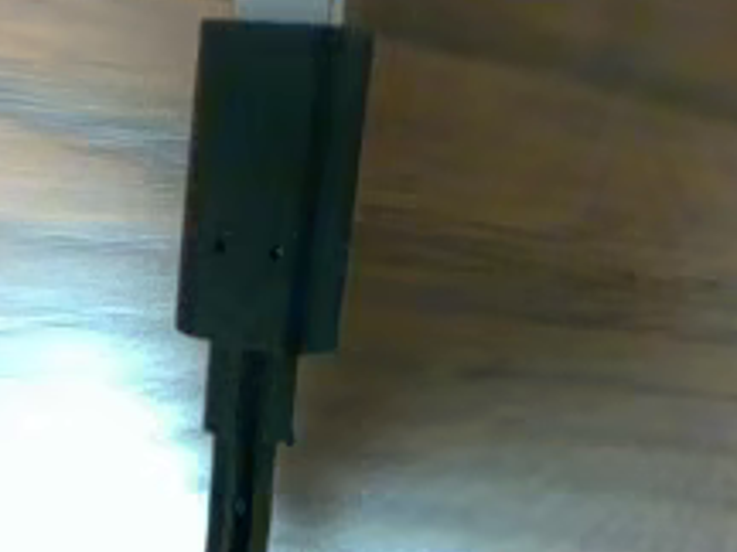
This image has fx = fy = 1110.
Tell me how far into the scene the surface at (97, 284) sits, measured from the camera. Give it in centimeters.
11.4 centimeters
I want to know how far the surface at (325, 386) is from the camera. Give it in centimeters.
11.6 centimeters
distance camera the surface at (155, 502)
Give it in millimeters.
118 millimeters
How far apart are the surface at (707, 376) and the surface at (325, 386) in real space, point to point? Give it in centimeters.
3.8 centimeters
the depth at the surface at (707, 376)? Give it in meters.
0.116 meters
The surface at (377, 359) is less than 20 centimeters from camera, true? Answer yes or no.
yes
